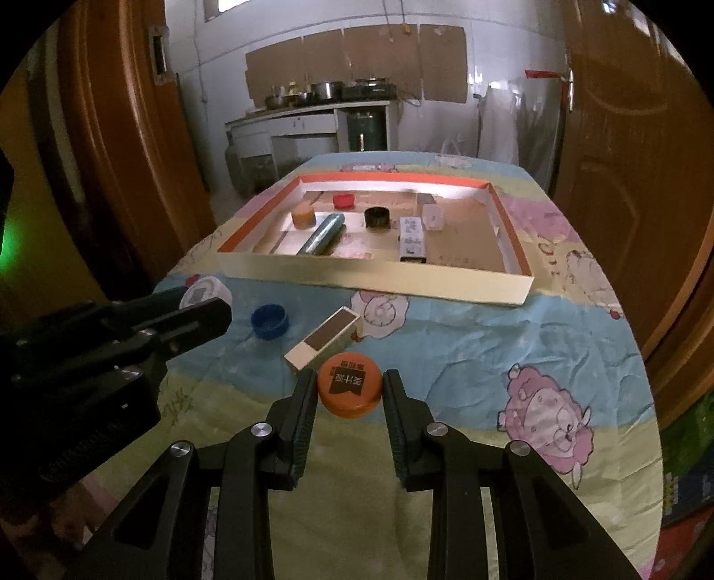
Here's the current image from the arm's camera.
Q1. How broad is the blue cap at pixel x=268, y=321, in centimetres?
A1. ~3 cm

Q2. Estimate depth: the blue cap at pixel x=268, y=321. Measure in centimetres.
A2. ~22 cm

